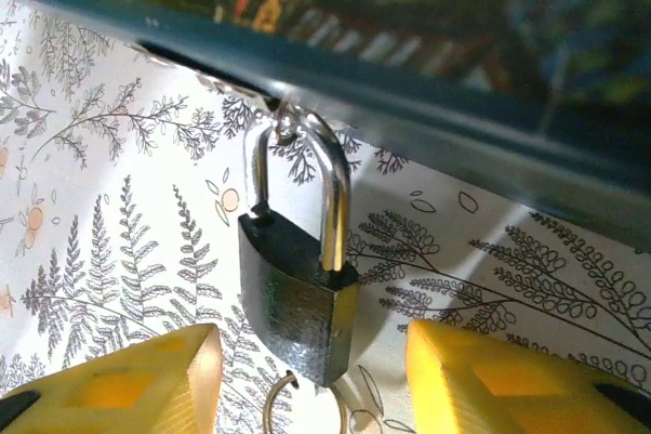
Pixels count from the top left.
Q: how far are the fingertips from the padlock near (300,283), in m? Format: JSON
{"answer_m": 0.018}
